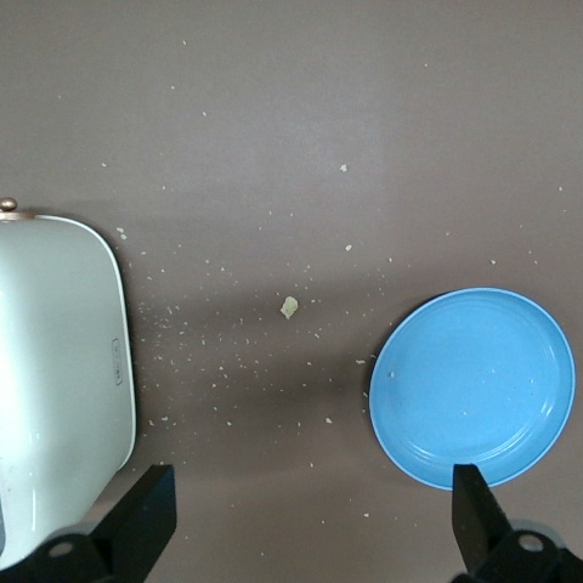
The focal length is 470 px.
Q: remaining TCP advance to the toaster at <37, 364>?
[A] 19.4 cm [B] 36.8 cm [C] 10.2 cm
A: C
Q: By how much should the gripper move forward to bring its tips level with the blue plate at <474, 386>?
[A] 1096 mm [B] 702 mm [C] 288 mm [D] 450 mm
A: C
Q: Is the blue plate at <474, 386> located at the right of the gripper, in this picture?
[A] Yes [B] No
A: A
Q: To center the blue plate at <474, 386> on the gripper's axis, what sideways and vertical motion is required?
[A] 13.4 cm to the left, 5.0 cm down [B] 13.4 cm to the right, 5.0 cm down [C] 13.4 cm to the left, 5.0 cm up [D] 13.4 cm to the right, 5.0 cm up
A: B
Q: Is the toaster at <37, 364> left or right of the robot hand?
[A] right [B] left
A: B
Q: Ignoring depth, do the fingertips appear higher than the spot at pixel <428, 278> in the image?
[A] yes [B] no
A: B
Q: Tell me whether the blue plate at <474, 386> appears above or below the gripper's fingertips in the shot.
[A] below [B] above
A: B
